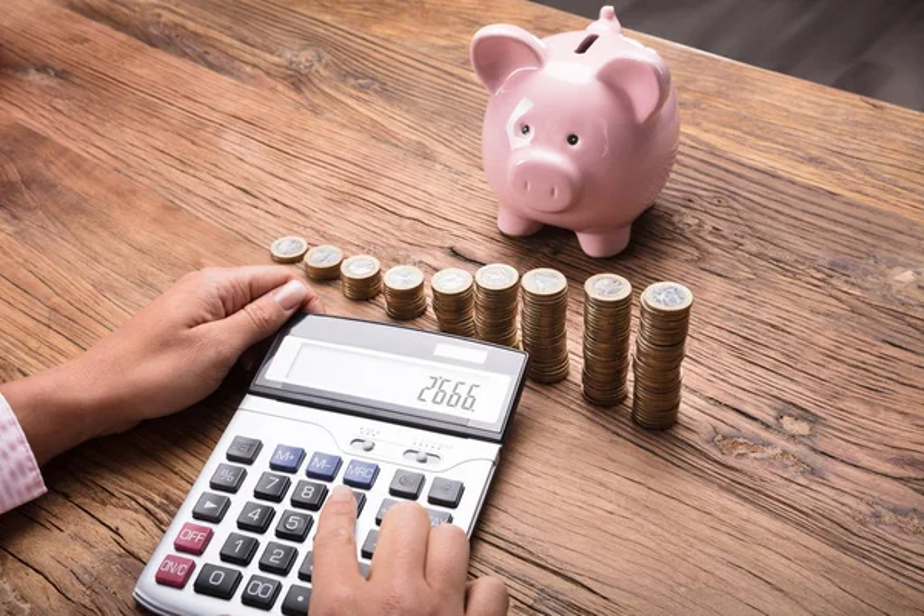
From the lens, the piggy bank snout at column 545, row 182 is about 82.0 centimeters away.
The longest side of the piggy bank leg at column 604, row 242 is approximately 2.6 centimeters.
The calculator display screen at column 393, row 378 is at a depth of 77.1 centimeters.
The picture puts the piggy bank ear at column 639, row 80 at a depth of 79.6 centimeters.
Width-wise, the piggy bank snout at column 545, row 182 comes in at 3.8 centimeters.
